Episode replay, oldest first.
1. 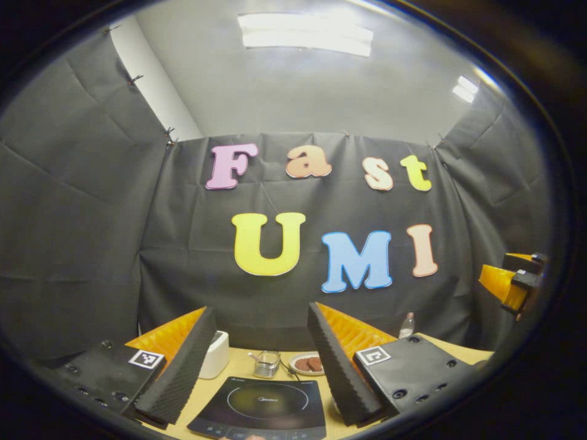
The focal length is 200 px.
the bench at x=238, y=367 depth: 54.9 centimetres
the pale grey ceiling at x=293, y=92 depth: 175.9 centimetres
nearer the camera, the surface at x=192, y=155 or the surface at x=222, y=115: the surface at x=192, y=155
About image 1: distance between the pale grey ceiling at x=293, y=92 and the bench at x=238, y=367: 260.3 centimetres
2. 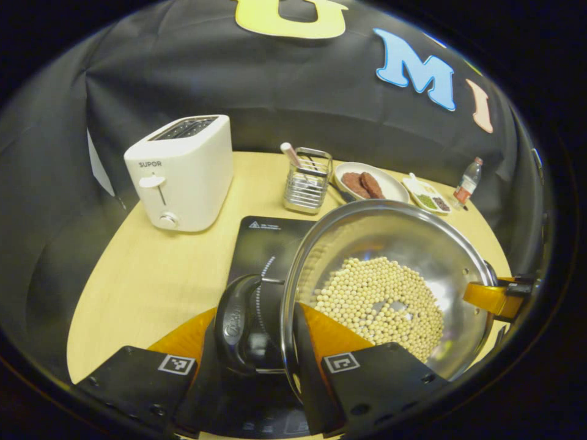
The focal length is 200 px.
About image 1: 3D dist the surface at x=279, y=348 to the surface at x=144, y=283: 78.4 centimetres
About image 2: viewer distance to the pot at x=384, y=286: 22.3 centimetres
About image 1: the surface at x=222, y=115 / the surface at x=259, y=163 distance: 159.3 centimetres
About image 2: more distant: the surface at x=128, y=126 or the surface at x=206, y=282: the surface at x=128, y=126
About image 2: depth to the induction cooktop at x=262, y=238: 26.7 centimetres
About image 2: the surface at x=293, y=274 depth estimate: 13.9 centimetres
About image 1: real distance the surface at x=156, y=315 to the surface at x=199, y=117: 250.0 centimetres
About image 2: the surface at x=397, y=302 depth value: 20.7 centimetres
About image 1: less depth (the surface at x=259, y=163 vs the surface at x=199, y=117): the surface at x=259, y=163
